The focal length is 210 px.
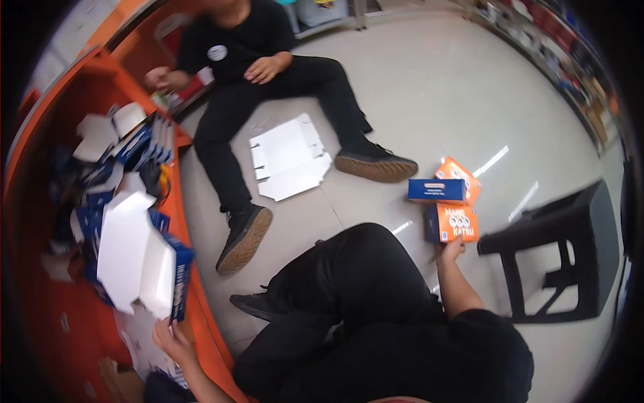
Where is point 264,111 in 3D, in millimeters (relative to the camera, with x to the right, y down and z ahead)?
(-288, -484, 921)

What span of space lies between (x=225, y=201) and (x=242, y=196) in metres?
0.07

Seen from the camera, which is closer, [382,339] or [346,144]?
[382,339]

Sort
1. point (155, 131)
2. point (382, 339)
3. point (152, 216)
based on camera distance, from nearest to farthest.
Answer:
point (382, 339)
point (152, 216)
point (155, 131)

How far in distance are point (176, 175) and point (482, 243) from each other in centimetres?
117.8

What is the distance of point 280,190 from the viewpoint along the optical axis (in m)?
0.74

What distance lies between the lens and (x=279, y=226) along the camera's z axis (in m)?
0.71

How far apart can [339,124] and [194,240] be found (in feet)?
2.57

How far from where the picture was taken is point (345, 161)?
26.26 inches

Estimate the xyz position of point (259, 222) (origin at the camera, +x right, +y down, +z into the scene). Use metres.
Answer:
(-0.209, 0.046, 0.675)

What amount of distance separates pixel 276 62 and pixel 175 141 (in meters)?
0.58

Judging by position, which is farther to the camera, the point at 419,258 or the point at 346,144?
the point at 346,144

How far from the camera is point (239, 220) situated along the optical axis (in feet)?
2.12

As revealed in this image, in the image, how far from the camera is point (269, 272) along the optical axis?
0.66 meters

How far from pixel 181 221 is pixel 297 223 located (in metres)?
0.42

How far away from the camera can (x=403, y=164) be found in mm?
609

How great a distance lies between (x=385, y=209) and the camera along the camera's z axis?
2.176ft

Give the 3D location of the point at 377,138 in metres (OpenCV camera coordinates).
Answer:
(0.455, -0.579, 1.599)

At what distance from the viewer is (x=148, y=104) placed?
0.60 meters

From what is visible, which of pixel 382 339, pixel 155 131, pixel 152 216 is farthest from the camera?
pixel 155 131

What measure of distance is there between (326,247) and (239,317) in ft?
1.62

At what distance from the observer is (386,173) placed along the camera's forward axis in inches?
25.67

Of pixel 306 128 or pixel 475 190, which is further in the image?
pixel 306 128
